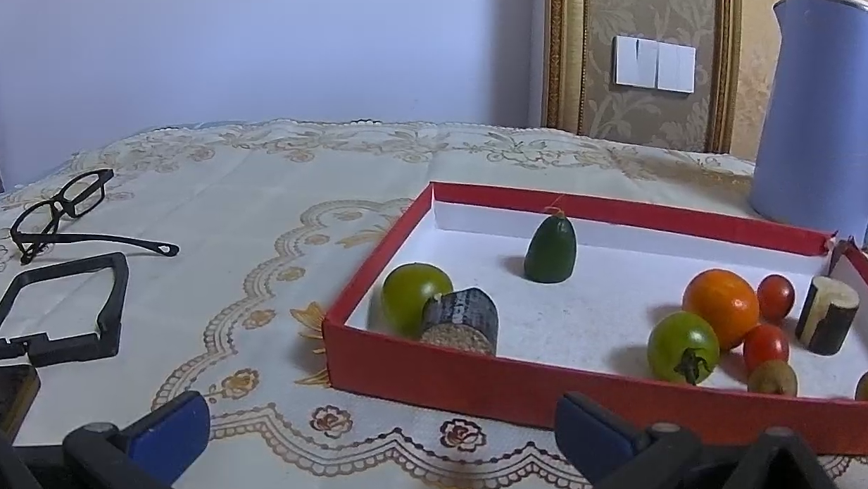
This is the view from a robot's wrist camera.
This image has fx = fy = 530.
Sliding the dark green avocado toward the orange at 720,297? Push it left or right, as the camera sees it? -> right
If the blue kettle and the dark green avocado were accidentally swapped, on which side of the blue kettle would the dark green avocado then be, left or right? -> right
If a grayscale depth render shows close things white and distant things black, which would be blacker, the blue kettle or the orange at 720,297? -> the blue kettle
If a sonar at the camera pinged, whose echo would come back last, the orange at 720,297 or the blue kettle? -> the blue kettle
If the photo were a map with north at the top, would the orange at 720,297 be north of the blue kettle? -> no
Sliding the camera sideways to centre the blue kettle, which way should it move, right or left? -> right
